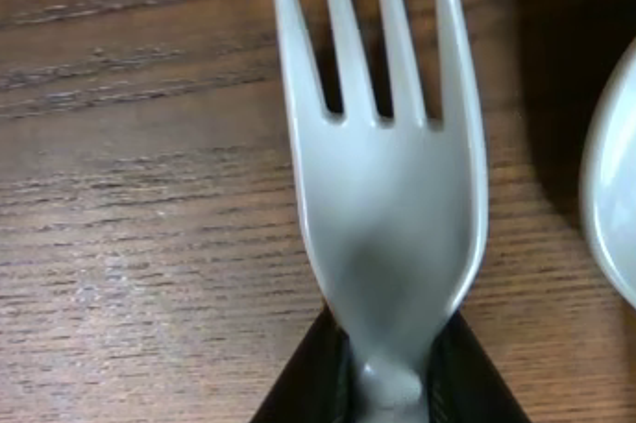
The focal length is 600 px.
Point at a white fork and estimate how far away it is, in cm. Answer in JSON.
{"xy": [391, 172], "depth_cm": 8.1}
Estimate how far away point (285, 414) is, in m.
0.062
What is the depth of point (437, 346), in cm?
7.9
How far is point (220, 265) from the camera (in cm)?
9.2
